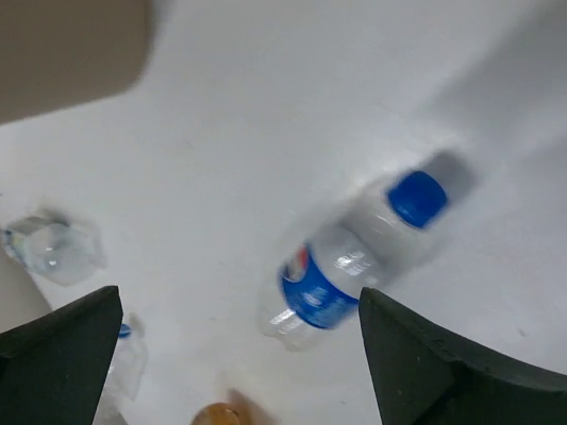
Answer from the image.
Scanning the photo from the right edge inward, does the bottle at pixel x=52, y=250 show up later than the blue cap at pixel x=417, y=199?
yes

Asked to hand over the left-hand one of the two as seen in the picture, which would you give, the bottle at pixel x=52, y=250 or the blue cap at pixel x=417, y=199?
the bottle

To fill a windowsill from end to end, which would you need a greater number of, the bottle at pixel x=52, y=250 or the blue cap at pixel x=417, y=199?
the blue cap

